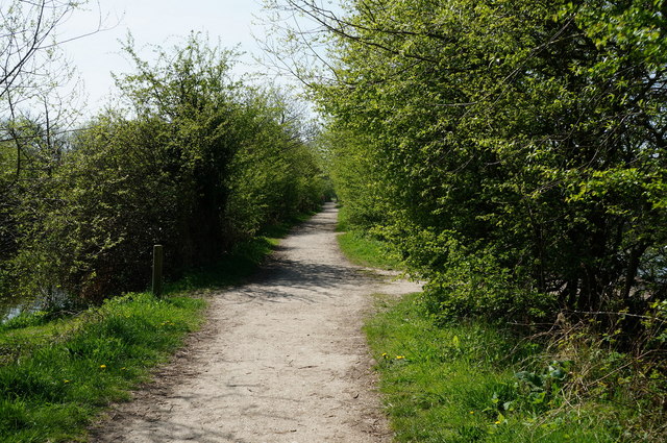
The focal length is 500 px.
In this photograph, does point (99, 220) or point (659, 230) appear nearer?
point (659, 230)

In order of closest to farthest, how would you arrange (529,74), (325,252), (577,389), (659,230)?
(577,389) → (659,230) → (529,74) → (325,252)

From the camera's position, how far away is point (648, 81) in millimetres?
6094

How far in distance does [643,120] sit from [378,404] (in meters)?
4.41

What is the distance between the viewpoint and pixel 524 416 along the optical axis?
448cm

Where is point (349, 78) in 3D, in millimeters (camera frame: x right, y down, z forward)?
(315, -2786, 9820)

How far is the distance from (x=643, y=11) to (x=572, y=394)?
316 cm

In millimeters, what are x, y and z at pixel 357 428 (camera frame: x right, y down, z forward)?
(246, 2081, 5051)

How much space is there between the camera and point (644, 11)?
3531 millimetres

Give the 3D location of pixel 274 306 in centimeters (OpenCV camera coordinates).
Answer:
(-130, 189, 1113)

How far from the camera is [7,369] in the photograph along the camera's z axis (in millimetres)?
5477

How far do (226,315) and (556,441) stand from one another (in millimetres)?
7485

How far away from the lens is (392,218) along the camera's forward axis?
1041 centimetres

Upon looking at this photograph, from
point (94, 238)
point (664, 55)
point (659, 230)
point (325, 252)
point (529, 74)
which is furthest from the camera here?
point (325, 252)

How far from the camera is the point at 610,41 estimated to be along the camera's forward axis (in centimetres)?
592

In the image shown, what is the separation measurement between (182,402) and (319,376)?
179 cm

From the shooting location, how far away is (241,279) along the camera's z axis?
14602 millimetres

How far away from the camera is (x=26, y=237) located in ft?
27.6

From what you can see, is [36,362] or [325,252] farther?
[325,252]

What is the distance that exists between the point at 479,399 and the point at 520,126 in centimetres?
362

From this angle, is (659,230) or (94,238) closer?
(659,230)

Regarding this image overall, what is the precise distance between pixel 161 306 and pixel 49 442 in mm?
5438

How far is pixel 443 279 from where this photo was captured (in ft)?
25.1
